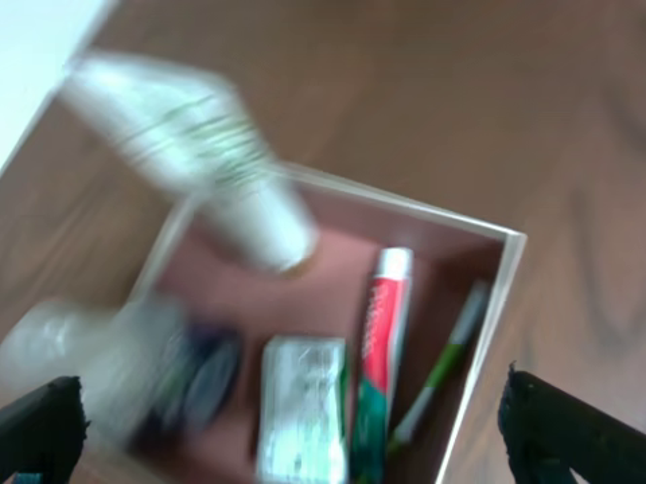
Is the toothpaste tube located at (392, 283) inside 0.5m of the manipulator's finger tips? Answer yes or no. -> yes
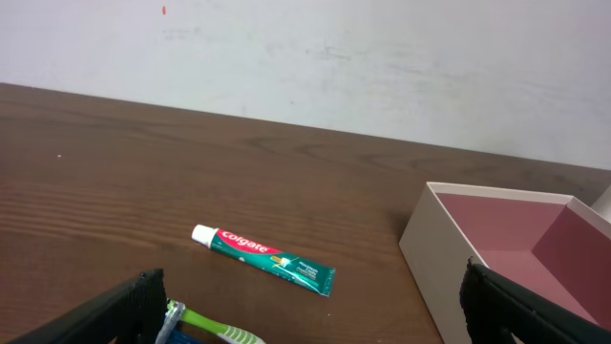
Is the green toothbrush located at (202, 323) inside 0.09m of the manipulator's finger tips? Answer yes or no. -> no
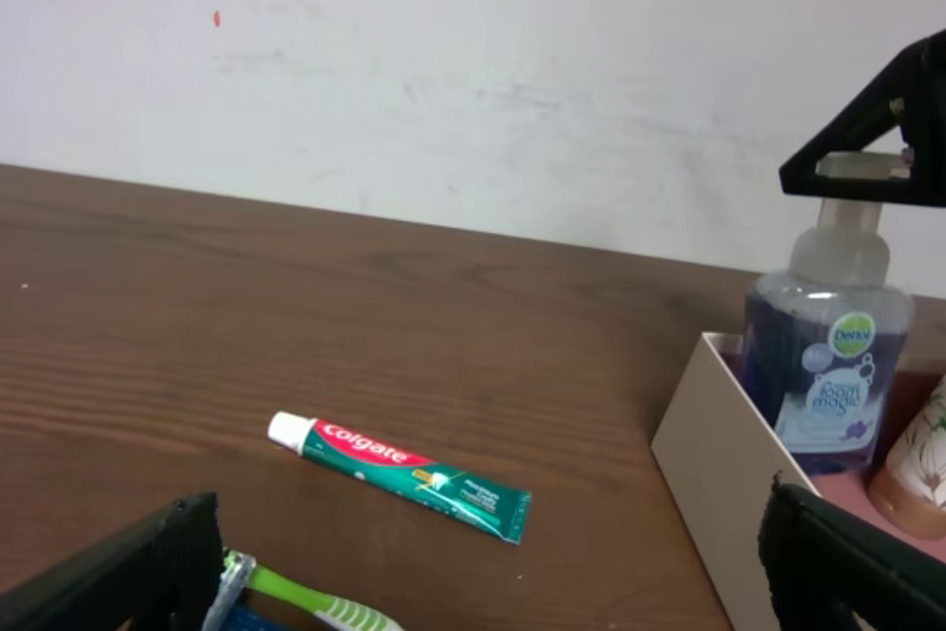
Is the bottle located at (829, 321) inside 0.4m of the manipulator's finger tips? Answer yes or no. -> yes
